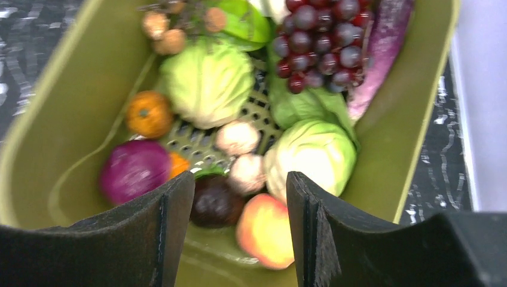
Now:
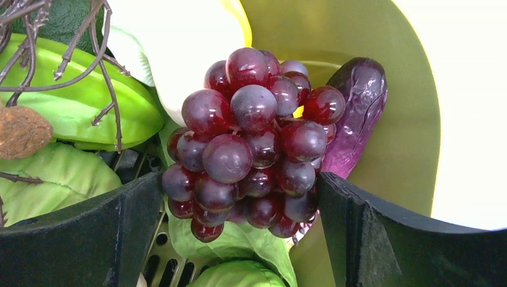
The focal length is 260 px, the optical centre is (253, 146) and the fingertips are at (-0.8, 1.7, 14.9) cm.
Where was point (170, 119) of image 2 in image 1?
[275, 24]
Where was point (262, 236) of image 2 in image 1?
[329, 99]
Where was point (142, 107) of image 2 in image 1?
[260, 16]
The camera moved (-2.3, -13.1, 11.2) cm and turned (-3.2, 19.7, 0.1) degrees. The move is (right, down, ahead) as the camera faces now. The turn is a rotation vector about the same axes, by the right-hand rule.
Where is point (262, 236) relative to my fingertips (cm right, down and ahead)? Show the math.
Match in image 1: (329, 99)
Lens distortion: small
Corrected for the turn = (329, 99) rotated by (3.2, -19.7, -0.1) degrees = (238, 86)
Shift in y = 86 - 236 = -150 px
Pixels from centre = 86 - 146 = -60 px
Depth = (focal length * move down - pixels from centre * move ahead) / shift = (260 * (-13.1) - (-60) * 11.2) / (-150) = (-3406 - (-672)) / (-150) = -2734 / (-150) = 18.2 cm
Right of the camera = (x - centre x) * depth / focal length = (262 - 253) * 18.2 / 260 = 0.6 cm
Down from the camera = (y - centre y) * depth / focal length = (236 - 146) * 18.2 / 260 = 6.3 cm
Offset = (right, down, depth) - fingertips = (0.6, 6.3, 18.2) - (-0.8, 1.7, 14.9) = (1.4, 4.6, 3.3) cm
Would the fingertips close on that exact spot? no
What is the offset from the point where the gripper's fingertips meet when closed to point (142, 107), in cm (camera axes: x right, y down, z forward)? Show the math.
Match in image 1: (260, 16)
Lens distortion: small
Corrected for the turn = (260, 16) rotated by (3.2, -19.7, -0.1) degrees = (166, -10)
Shift in y = -10 - 107 = -117 px
Pixels from centre = -10 - 146 = -156 px
Depth = (focal length * move down - pixels from centre * move ahead) / shift = (260 * (-13.1) - (-156) * 11.2) / (-117) = (-3406 - (-1747.2)) / (-117) = -1658.8 / (-117) = 14.2 cm
Right of the camera = (x - centre x) * depth / focal length = (142 - 253) * 14.2 / 260 = -6.1 cm
Down from the camera = (y - centre y) * depth / focal length = (107 - 146) * 14.2 / 260 = -2.1 cm
Offset = (right, down, depth) - fingertips = (-6.1, -2.1, 14.2) - (-0.8, 1.7, 14.9) = (-5.3, -3.8, -0.7) cm
Would the fingertips close on that exact spot? no
